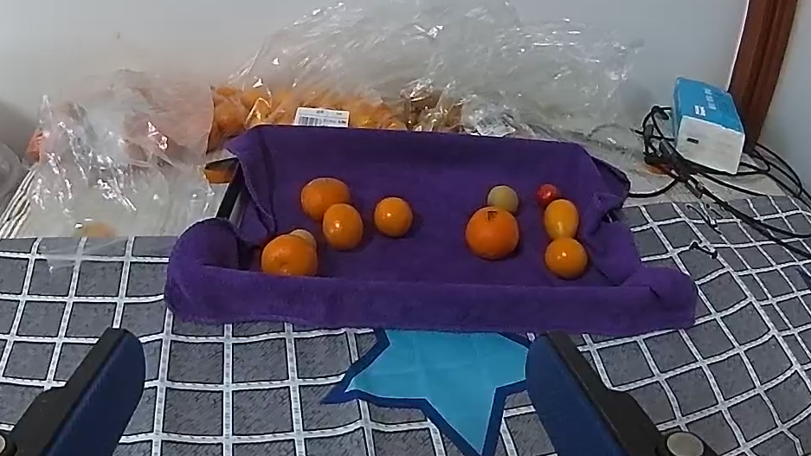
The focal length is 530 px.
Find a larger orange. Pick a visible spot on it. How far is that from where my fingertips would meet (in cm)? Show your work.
Where the fingertips would meet: at (335, 329), depth ≈ 13.1 cm
Larger orange: at (491, 232), depth ≈ 39.3 cm
Forward = object depth − fingertip depth = 39.3 − 13.1 = 26.2 cm
Right of the fingertips ≈ 11.8 cm
Down from the fingertips ≈ -0.3 cm
Straight-line distance = √(forward² + right² + down²) = √(26.2² + 11.8² + (-0.3)²) = 28.7 cm
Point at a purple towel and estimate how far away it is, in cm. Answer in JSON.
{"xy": [423, 263], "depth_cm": 40.5}
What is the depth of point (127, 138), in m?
0.467
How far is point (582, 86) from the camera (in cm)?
55.7
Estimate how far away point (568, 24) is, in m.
0.534
